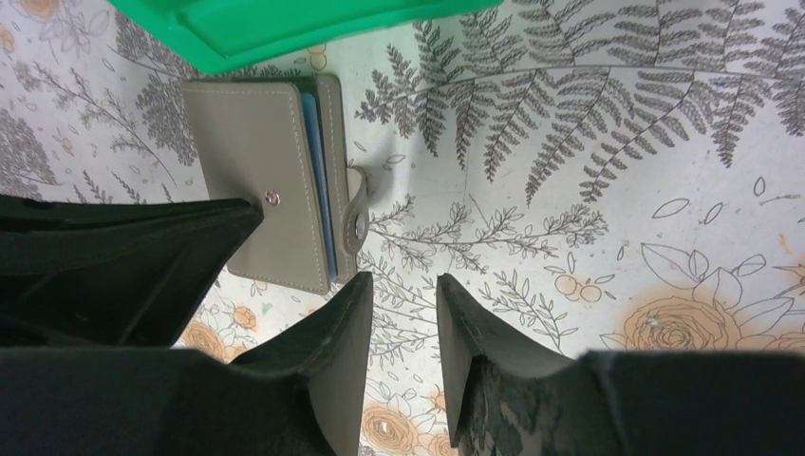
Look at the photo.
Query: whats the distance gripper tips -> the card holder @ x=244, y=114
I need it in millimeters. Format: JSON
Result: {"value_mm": 106}
